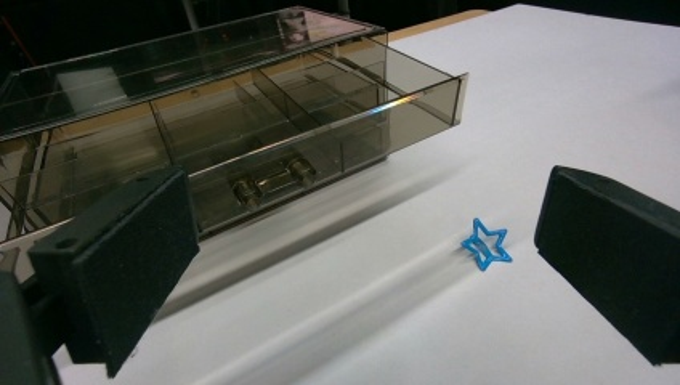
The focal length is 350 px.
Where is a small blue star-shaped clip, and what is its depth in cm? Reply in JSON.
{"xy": [473, 244], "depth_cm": 21.7}
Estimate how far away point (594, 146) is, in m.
0.287
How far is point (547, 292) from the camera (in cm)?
18.8
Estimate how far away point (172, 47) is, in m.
0.274
